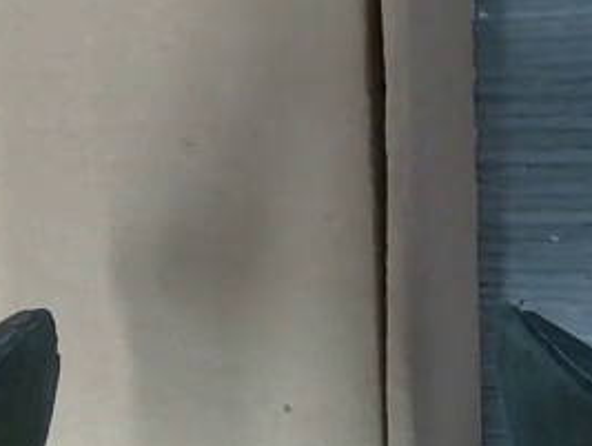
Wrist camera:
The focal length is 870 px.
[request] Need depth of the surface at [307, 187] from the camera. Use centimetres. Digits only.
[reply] 15.0
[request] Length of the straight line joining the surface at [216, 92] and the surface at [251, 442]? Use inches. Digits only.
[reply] 2.6
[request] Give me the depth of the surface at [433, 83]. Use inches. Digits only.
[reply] 6.3
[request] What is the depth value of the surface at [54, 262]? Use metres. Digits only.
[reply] 0.175
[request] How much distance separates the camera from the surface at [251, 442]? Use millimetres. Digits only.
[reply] 166
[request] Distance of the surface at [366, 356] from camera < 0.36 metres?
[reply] Yes
